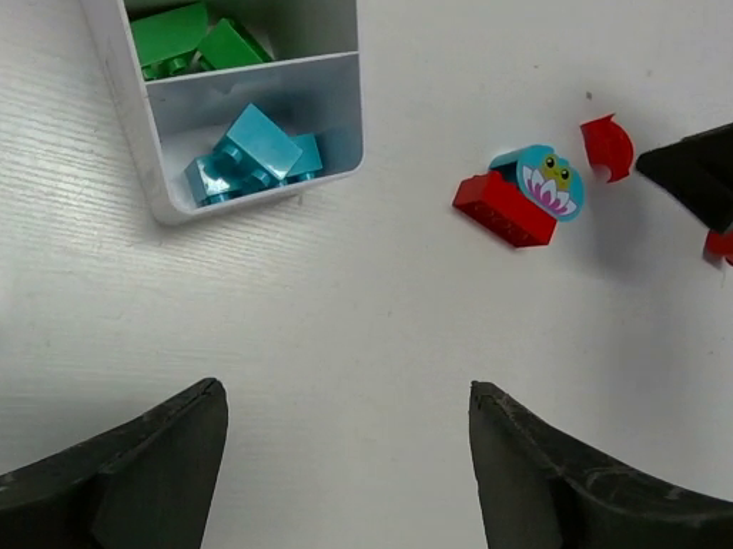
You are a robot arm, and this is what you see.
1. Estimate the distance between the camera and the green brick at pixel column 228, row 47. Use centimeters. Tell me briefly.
Close to 26.2cm.
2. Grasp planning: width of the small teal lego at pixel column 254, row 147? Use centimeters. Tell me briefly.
Around 3.1cm, I'd say.
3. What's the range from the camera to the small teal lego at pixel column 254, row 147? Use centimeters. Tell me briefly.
Roughly 24.8cm from the viewpoint.
